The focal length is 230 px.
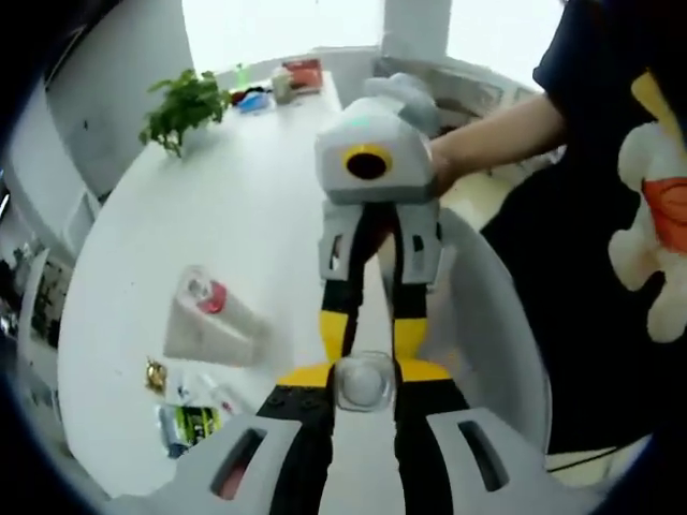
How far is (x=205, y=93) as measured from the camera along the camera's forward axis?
21.30 inches

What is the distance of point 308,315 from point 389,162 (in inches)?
11.44

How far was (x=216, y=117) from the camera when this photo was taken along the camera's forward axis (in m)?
0.687

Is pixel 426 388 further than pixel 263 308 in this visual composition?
No

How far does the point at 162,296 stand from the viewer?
1.197 feet

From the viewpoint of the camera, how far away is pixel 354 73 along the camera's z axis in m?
1.637

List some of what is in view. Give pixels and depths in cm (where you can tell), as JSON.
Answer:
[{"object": "white tabletop", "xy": [247, 225], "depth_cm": 46.0}, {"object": "round transparent disc", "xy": [363, 383]}, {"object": "potted green plant", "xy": [183, 105], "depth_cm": 49.8}]

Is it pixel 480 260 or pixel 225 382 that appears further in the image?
pixel 225 382

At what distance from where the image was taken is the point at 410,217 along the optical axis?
0.156 m

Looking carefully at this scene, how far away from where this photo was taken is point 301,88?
0.976 m

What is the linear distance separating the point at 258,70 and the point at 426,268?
2312 millimetres

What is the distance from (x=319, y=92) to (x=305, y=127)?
446 millimetres

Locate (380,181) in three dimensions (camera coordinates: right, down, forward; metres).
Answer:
(0.020, -0.047, 0.136)

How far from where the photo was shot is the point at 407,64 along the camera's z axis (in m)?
1.421

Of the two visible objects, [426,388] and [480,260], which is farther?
[480,260]

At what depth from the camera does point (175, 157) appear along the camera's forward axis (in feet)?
2.269

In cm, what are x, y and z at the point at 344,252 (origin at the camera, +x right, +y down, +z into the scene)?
(-0.3, -0.3, 16.1)

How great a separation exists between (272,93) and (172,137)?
638mm
